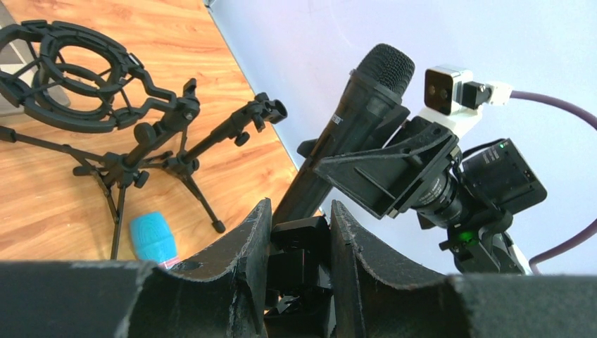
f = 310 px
The surface at (410, 196) lies at roughly 28.2 cm from the camera.
Measured from the camera, the surface at (163, 245) is 36.2 cm away.
The distance between the lens and the surface at (201, 114) is 56.4 cm.
In camera coordinates, the surface at (141, 225) has a depth of 36.0 cm.
Of the surface at (255, 44) and the surface at (194, 108), the lower depth value goes to the surface at (194, 108).
The 3D distance between the surface at (201, 114) and the surface at (269, 175) comes to 18.4 cm.
The surface at (269, 175) sits 65.0 cm from the camera.
